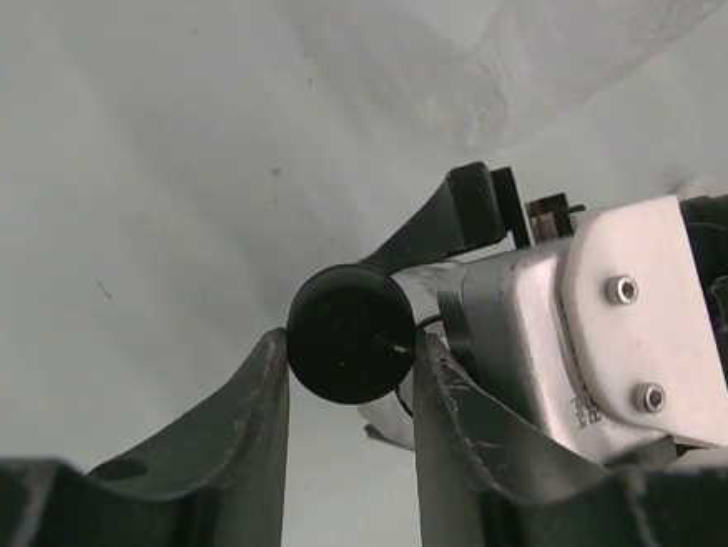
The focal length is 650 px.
What depth does the camera see pixel (35, 57) at? Tell me briefly. Answer: Estimated at 31.6 cm.
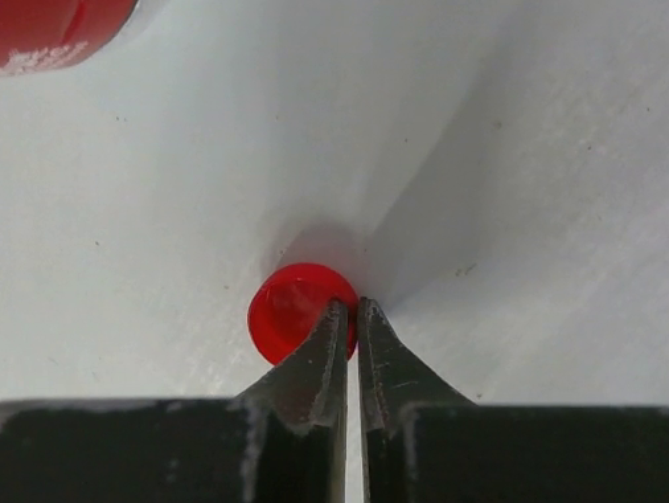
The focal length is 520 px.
What depth does the camera see pixel (594, 290) at? Tell me briefly. Answer: Estimated at 13.5 cm.
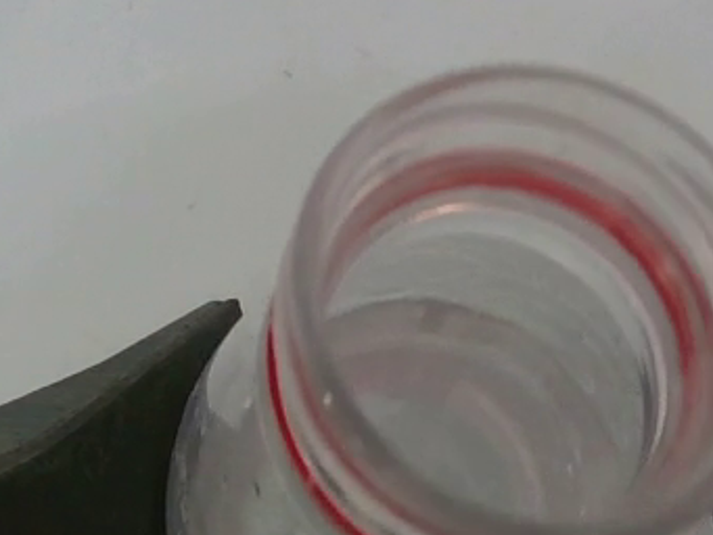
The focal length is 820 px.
What depth does the camera see pixel (176, 523) at? Tell me briefly. Answer: Estimated at 12.4 cm.
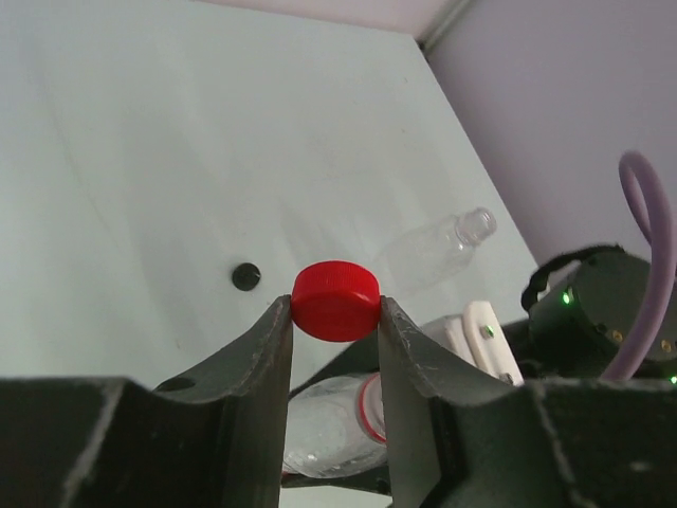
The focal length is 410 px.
What depth does the camera see pixel (379, 490) at? Tell me briefly. Answer: Estimated at 23.2 cm.
